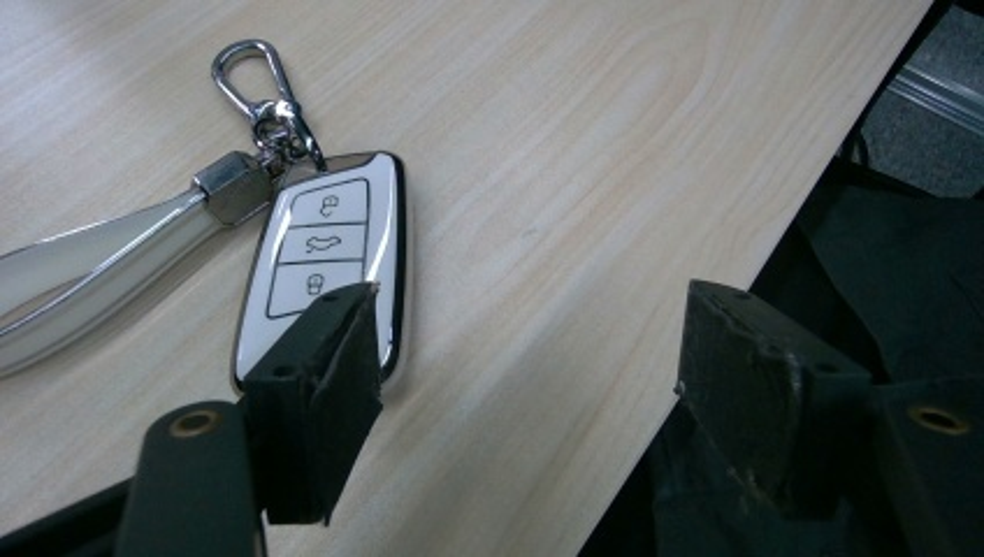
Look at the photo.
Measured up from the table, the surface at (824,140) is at 0.0 cm.
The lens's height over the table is 12.8 cm.
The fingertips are 2.1 cm off the table.
